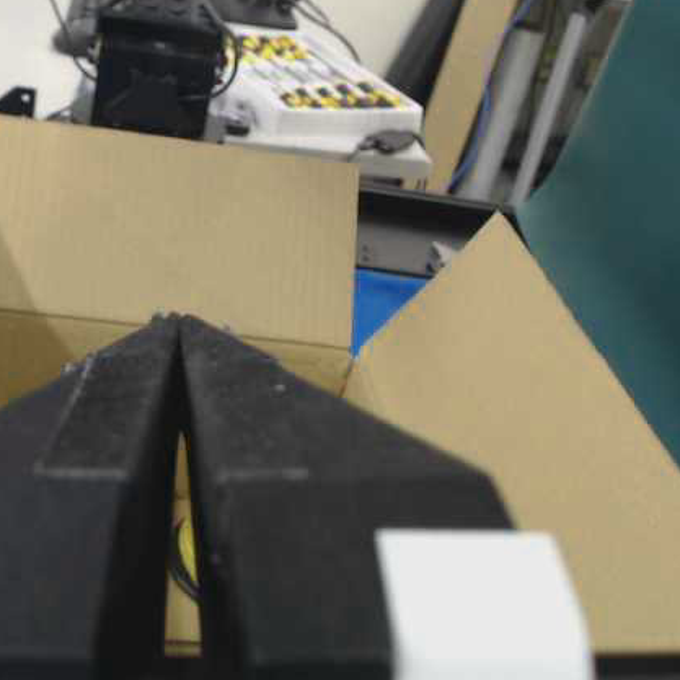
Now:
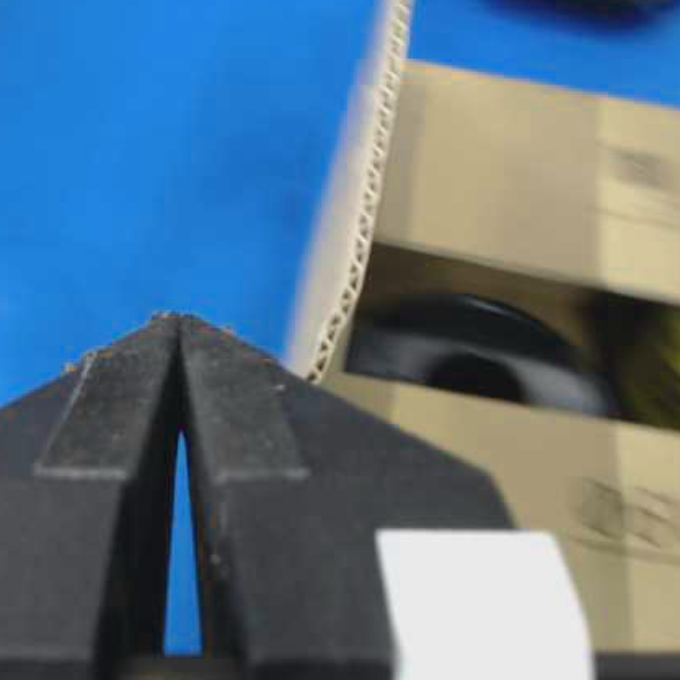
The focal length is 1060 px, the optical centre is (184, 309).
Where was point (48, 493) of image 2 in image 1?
on the gripper
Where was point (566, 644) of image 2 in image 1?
on the gripper
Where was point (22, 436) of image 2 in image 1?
on the gripper
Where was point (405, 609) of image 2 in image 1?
on the gripper
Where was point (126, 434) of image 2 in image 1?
on the gripper
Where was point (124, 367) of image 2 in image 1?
on the gripper
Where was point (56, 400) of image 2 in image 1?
on the gripper
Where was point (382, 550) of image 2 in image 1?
on the gripper
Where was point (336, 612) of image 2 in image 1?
on the gripper
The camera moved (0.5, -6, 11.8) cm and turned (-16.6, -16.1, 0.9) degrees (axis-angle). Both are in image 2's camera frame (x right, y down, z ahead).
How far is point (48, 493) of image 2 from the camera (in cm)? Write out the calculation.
Match in image 1: it moves with the camera, so can't triangulate
Estimated depth ≈ 9.4 cm
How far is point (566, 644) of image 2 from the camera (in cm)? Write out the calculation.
Match in image 1: it moves with the camera, so can't triangulate
Estimated depth ≈ 7.8 cm
